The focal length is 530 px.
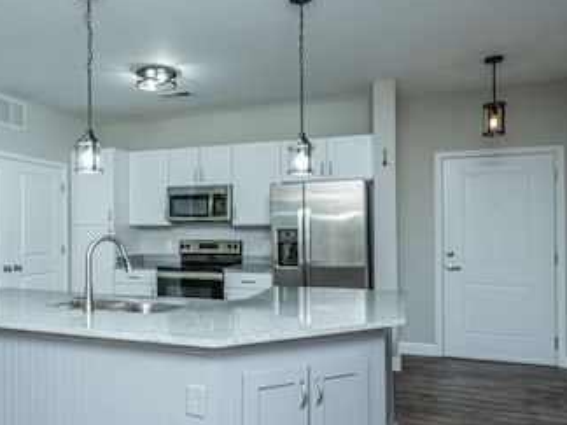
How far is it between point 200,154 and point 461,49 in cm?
257

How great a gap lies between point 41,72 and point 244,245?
102 inches

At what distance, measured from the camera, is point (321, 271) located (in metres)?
4.78

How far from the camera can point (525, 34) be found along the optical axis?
12.7ft

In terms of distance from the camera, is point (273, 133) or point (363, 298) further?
point (273, 133)

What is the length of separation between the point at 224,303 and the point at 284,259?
2094 mm

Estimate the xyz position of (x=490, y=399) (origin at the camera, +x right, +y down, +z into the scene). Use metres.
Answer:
(1.49, 1.38, 4.12)

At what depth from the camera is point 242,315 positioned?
2415mm

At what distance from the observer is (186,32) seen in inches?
137

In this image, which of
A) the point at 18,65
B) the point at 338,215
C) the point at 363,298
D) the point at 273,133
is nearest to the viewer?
the point at 363,298

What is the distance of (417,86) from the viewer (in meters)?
5.04

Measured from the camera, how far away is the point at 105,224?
5419 millimetres

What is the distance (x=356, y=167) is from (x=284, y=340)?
3023 mm

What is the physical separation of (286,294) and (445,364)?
100 inches

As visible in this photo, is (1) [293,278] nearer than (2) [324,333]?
No

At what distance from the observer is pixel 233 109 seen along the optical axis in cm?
565

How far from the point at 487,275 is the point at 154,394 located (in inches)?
157

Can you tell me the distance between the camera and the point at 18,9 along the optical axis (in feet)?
9.83

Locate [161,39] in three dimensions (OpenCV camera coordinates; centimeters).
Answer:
(-84, -118, 359)

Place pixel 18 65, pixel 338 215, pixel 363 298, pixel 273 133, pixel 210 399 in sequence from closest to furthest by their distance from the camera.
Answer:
1. pixel 210 399
2. pixel 363 298
3. pixel 18 65
4. pixel 338 215
5. pixel 273 133

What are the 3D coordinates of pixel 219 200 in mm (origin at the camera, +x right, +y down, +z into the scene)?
(-658, -119, 5285)

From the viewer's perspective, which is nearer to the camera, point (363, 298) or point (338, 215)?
point (363, 298)

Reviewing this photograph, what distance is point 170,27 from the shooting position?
339 cm
